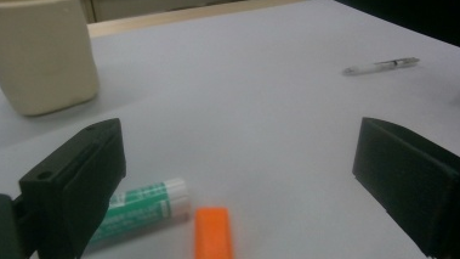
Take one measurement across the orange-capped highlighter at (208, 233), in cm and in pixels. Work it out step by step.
Real size: about 2.2 cm
Edges: (196, 233), (230, 233)
Size in the image = 230 - 196 = 34 px
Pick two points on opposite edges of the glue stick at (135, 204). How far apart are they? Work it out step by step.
Real size: about 2.6 cm
Edges: (131, 191), (142, 227)
Size in the image = sqrt((142 - 131)^2 + (227 - 191)^2) = 38 px
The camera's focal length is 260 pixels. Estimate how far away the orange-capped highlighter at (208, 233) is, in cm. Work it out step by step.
Depth = focal length * real size / size in the image = 260 * 2.2 / 34 = 16.8 cm
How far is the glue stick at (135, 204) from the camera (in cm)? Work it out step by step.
Depth = focal length * real size / size in the image = 260 * 2.6 / 38 = 17.8 cm
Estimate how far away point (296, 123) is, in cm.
28.2
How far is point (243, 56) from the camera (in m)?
0.38
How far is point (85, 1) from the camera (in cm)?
133.0
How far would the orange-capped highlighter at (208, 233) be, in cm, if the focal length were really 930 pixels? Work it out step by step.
Depth = focal length * real size / size in the image = 930 * 2.2 / 34 = 60.2 cm
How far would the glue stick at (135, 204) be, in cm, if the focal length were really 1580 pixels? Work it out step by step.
Depth = focal length * real size / size in the image = 1580 * 2.6 / 38 = 108.1 cm
